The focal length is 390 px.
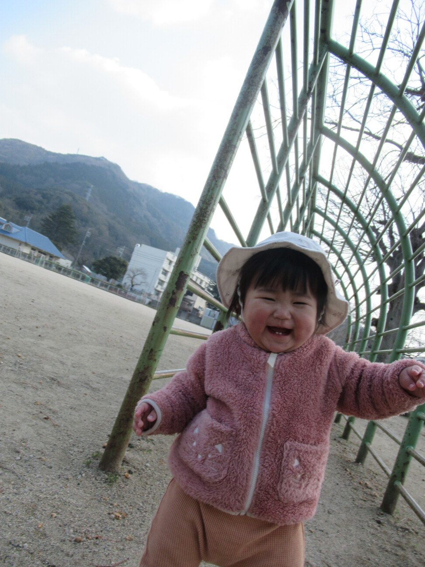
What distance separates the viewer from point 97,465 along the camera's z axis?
1.67 meters

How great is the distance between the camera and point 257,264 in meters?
1.25

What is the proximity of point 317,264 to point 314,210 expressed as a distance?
415 cm

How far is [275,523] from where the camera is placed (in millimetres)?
1002

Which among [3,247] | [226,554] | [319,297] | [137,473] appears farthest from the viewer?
[3,247]

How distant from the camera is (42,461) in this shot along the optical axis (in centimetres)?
156

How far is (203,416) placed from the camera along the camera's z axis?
3.68 ft

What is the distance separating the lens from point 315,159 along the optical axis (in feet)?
13.2

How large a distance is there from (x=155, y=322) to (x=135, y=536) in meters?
0.76

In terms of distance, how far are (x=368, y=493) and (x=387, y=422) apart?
13.7 feet

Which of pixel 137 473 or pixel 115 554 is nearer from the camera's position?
pixel 115 554

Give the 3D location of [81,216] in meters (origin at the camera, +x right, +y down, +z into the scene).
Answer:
(-25.76, -13.26, 76.26)

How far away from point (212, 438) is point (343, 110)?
2.44m

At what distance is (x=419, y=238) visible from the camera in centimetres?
410

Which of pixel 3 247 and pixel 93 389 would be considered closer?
pixel 93 389

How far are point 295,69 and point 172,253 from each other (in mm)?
62007

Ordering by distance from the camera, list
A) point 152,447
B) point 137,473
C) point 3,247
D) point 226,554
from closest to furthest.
1. point 226,554
2. point 137,473
3. point 152,447
4. point 3,247

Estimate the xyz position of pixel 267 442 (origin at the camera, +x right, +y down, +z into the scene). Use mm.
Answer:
(148, 429, 1042)

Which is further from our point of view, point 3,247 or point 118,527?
point 3,247

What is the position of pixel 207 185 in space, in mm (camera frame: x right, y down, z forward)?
(-20, -407, 1613)

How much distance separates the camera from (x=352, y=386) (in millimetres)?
1100

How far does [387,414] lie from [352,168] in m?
2.48

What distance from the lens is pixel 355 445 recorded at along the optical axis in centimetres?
377
